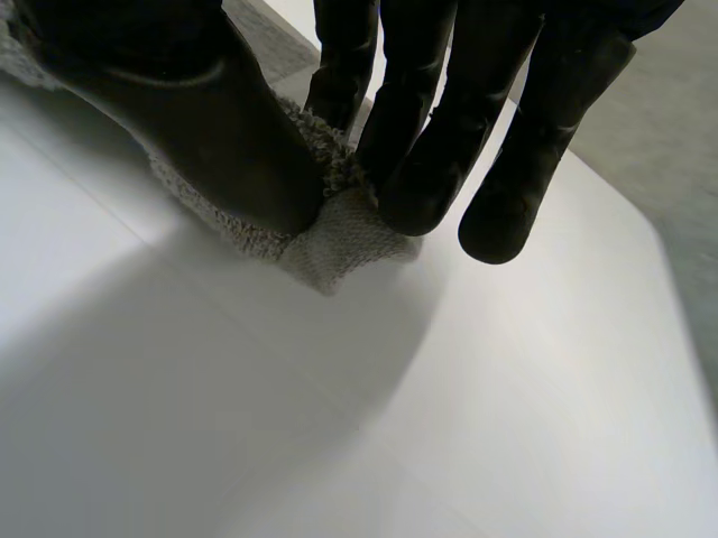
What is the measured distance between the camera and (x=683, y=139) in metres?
0.510

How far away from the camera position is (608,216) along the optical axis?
490 millimetres

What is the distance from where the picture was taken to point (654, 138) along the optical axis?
522mm

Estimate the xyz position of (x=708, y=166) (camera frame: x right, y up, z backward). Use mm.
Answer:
(414, 116, -513)

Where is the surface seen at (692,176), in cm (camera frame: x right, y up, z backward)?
(40.6, 10.7, -52.5)

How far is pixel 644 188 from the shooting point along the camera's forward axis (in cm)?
55.2

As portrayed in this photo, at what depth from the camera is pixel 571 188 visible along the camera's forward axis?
482 millimetres

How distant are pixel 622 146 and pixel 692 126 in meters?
0.071

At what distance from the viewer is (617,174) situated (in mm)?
558

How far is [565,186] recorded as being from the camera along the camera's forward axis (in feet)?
1.568

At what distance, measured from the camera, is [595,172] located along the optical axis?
1.862 ft

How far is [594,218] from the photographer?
1.526 feet

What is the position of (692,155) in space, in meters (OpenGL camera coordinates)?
(0.397, 0.129, -0.514)
